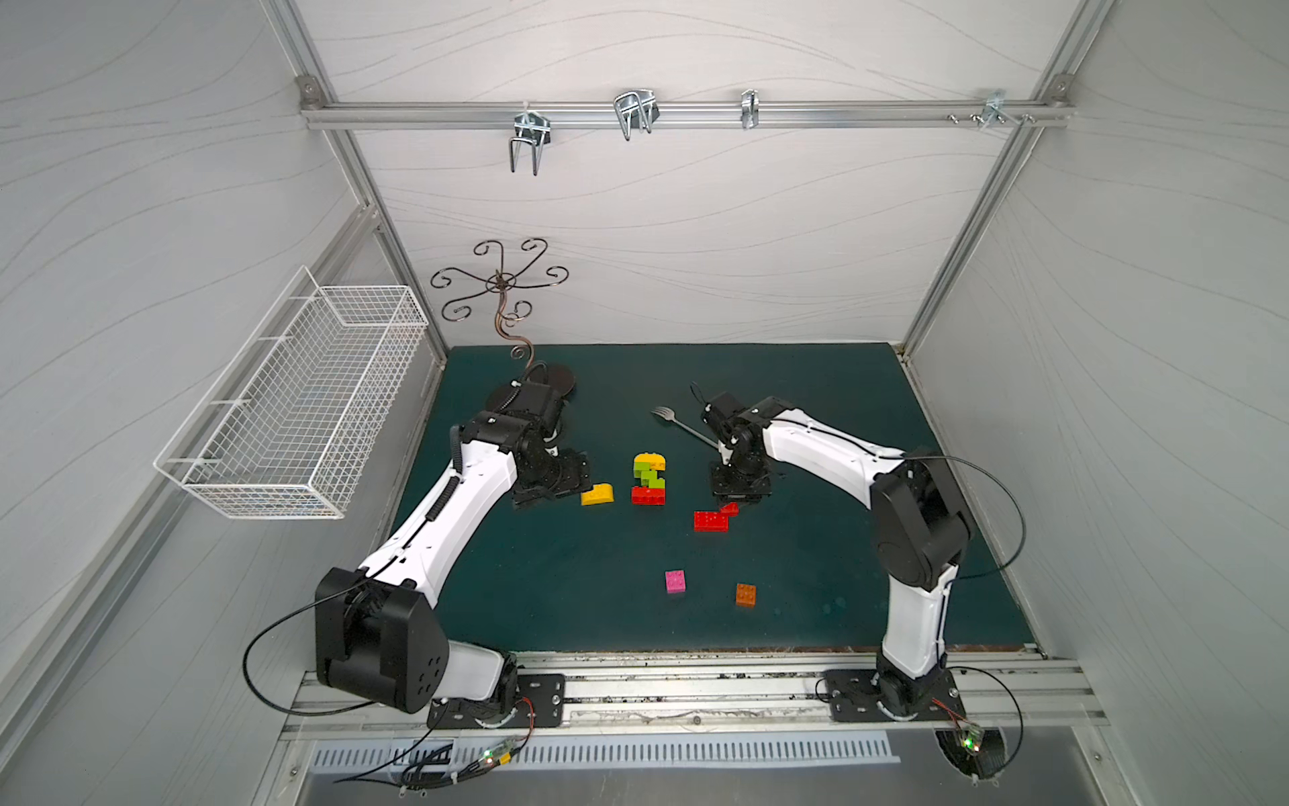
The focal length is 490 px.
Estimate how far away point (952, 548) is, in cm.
52.6
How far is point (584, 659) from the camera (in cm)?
81.7
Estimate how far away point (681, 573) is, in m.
0.86
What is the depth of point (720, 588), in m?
0.85
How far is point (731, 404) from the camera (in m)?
0.78
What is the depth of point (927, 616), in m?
0.58
